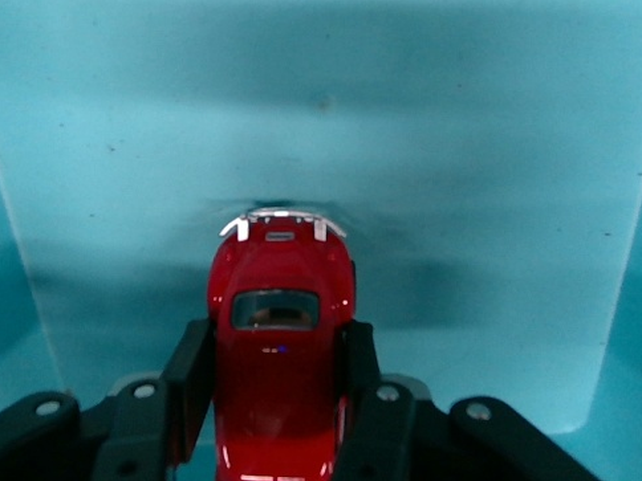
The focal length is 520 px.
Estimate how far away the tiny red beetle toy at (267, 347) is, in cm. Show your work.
True size ≈ 3.5 cm
Edges: (216, 347), (341, 347)
Apparent size = 341 - 216 = 125 px
Distance = focal length * true size / apparent size = 520 * 3.5 / 125 = 14.6 cm
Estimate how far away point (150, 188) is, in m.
0.174
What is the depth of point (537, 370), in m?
0.203
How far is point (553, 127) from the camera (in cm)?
16.7
